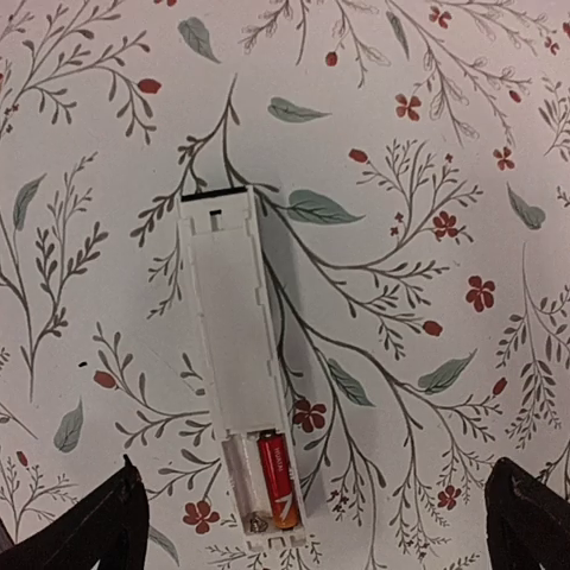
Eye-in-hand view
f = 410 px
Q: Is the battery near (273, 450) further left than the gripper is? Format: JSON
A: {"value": true}
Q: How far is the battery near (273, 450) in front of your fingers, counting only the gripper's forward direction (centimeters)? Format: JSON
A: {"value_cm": 4}
